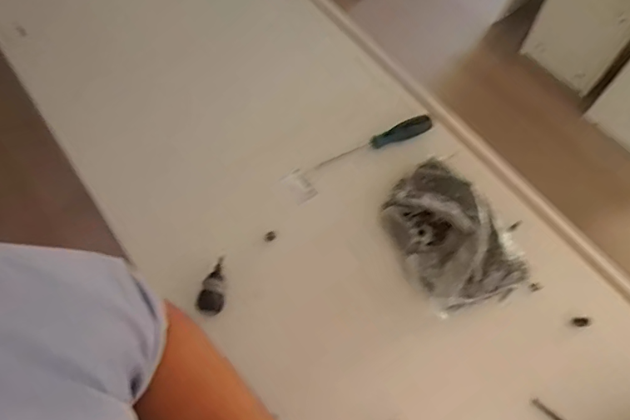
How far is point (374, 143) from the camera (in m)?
0.82
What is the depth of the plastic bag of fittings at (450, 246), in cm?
74.0
